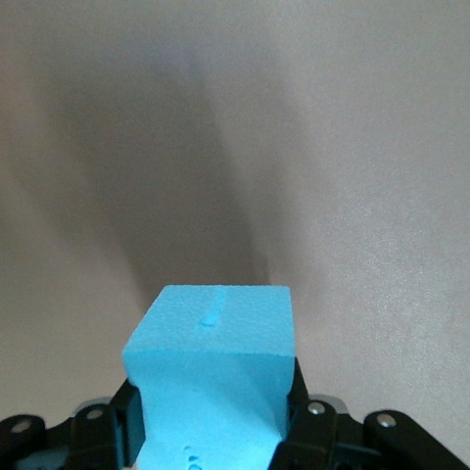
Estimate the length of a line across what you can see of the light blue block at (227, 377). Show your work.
Real size ≈ 5.5 cm
Edge pixels: (128, 377), (292, 377)
Size in the image = 292 − 128 = 164 px
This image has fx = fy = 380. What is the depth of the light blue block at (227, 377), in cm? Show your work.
Distance from the camera = focal length × real size / size in the image = 380 × 5.5 / 164 = 12.7 cm
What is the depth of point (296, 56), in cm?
18.8
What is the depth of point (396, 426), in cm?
10.2
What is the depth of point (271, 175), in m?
0.199
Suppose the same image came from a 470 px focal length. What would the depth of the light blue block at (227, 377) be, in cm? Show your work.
Distance from the camera = focal length × real size / size in the image = 470 × 5.5 / 164 = 15.8 cm
